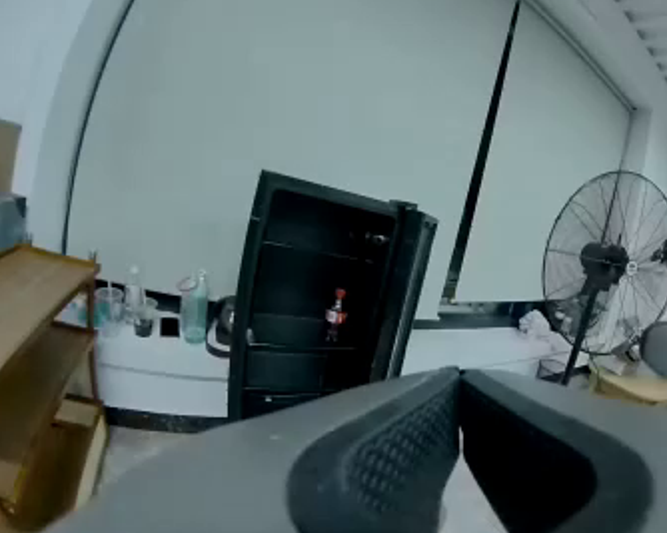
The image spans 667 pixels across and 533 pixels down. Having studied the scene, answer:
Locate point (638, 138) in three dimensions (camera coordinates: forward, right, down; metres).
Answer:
(1.616, 2.661, -1.133)

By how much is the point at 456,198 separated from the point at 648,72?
2.313 m

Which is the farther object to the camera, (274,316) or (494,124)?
(494,124)

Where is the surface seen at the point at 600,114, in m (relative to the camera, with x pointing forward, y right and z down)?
(1.552, 2.035, -1.208)

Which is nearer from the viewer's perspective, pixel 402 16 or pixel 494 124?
pixel 402 16

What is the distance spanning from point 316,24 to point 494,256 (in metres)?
1.488

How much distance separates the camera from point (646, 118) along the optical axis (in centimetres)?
152.8

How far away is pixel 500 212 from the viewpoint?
1495 millimetres

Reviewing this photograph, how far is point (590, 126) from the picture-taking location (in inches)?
60.82

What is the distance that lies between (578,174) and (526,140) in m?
0.664

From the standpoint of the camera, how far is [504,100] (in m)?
1.323

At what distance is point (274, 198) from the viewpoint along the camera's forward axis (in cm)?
73.1

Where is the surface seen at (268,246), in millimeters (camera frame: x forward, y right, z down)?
(915, -188, -55)

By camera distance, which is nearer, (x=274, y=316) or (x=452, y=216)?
(x=274, y=316)

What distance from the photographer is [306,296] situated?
41.10 inches

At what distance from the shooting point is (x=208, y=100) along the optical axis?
1.075m

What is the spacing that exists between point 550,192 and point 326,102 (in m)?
1.520

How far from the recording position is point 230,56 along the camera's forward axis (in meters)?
1.039

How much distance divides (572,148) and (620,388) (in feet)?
5.339

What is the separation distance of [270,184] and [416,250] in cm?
38.1

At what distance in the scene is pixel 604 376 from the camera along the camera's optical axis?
3.504ft
